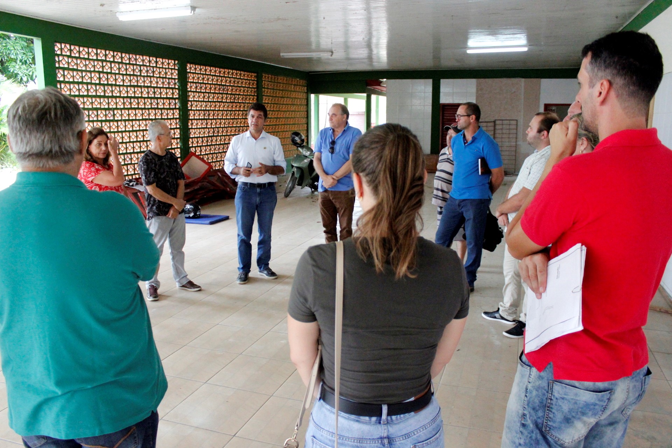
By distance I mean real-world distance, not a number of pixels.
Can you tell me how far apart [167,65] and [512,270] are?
26.1 feet

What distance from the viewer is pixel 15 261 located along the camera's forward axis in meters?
1.28

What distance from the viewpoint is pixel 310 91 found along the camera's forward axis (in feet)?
52.3

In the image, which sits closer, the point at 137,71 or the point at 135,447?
the point at 135,447

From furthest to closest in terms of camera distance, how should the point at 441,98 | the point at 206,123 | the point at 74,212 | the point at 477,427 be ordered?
the point at 441,98 → the point at 206,123 → the point at 477,427 → the point at 74,212

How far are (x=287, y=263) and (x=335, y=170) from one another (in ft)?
4.07

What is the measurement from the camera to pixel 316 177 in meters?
10.8

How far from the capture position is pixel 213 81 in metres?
11.0

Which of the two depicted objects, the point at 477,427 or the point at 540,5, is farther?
the point at 540,5

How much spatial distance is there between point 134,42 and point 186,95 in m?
1.57

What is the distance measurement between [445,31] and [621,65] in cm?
754

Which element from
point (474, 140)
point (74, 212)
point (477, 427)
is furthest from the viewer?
point (474, 140)

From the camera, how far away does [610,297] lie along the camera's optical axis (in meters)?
1.30

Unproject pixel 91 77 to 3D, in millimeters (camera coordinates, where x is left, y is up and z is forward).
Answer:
(3685, 2206, 7766)

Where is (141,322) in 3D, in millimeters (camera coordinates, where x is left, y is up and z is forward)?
(572, -289, 1513)

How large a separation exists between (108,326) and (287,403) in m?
1.74

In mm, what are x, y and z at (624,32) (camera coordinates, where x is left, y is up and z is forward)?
(-691, 458, 1232)

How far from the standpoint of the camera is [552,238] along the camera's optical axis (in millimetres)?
1313

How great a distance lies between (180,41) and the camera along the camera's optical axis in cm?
916

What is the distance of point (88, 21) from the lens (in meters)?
7.17

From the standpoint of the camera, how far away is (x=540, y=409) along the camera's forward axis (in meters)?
1.40

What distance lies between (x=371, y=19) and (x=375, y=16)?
0.15 meters

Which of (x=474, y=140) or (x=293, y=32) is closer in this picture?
(x=474, y=140)
